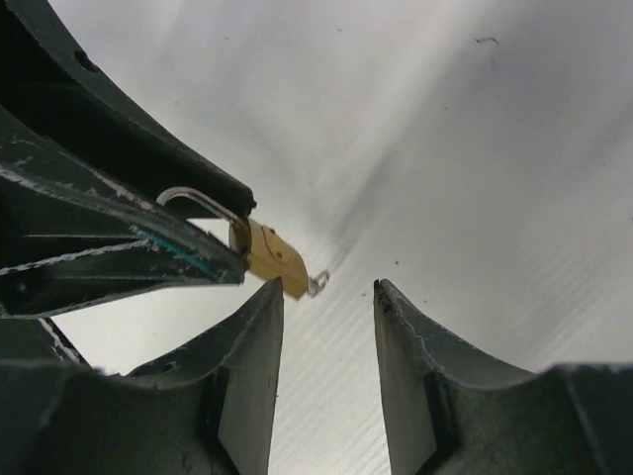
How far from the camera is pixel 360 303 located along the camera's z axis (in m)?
0.226

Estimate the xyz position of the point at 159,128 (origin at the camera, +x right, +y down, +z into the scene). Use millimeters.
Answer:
(-59, -41, 163)

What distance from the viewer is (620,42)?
176 millimetres

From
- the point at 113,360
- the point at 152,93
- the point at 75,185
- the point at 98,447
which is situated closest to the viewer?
the point at 98,447

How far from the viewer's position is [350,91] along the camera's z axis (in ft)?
0.732

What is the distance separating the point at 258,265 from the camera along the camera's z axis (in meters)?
0.167

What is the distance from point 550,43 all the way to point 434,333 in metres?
0.163

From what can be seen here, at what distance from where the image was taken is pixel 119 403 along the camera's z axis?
0.041 metres

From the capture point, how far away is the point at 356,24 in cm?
22.1

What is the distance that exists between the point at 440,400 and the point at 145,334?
0.264 metres

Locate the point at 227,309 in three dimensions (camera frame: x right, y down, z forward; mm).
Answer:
(-53, 43, 258)

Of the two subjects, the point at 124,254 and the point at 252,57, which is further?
the point at 252,57

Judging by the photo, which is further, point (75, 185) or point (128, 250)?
point (128, 250)

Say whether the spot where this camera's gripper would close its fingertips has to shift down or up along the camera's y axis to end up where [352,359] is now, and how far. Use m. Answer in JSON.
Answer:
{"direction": "down", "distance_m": 0.048}

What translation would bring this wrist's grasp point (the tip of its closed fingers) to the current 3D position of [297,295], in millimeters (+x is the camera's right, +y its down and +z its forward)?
(-12, 7, 28)

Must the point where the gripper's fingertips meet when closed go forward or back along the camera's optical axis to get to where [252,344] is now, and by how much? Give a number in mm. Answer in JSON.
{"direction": "back", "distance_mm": 58}

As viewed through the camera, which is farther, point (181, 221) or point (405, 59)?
point (405, 59)

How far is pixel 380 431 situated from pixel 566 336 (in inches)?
4.12

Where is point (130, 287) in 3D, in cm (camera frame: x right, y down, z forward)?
(-6.8, 1.8, 15.7)

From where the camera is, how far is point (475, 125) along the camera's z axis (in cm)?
20.0

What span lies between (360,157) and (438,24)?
7.4 centimetres

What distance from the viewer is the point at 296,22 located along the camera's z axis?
0.233 metres

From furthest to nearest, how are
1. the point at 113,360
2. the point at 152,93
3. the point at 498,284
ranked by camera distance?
the point at 113,360 → the point at 152,93 → the point at 498,284

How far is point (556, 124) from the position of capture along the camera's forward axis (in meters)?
0.187

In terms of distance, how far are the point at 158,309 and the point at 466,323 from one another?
18.9 centimetres

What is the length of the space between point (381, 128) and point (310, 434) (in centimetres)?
17.2

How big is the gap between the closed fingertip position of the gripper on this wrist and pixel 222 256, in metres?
0.040
